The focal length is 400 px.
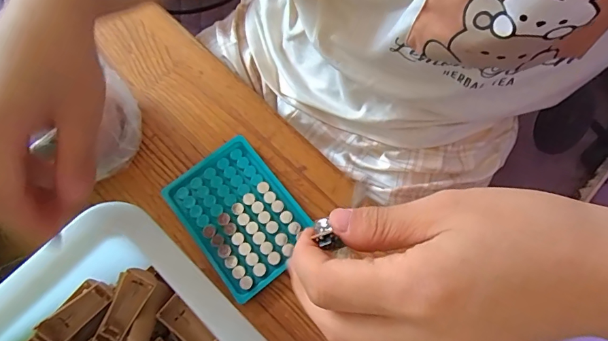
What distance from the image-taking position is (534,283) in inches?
5.35

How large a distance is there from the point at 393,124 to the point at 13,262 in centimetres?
37.1

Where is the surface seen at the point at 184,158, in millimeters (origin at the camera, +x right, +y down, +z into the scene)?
(-119, -12, 401)

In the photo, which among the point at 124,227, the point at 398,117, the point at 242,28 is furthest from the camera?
the point at 242,28

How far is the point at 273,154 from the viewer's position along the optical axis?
1.313ft

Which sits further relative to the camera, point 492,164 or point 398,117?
point 492,164

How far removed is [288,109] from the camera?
0.431 metres

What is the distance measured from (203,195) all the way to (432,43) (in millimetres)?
243

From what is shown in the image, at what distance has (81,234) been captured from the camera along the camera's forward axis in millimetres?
251

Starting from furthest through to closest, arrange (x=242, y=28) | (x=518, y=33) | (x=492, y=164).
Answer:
(x=242, y=28) > (x=492, y=164) > (x=518, y=33)

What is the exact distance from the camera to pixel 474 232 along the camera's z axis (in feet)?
0.463

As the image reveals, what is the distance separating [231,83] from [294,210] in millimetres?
156

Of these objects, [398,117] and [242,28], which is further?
[242,28]

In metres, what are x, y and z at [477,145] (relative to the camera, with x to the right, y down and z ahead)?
(0.175, -0.025, 0.408)

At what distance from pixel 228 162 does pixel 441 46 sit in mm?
227

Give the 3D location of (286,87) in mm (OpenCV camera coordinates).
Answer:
(-18, -86, 420)

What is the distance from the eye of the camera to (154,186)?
1.297 ft

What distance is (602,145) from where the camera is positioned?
0.473 m

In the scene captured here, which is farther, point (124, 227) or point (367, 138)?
point (367, 138)

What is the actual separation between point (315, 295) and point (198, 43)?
37.2cm

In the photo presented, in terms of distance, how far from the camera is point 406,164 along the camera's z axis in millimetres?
404

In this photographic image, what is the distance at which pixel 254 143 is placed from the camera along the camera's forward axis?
1.320 ft

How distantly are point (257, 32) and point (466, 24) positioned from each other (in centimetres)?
27.6
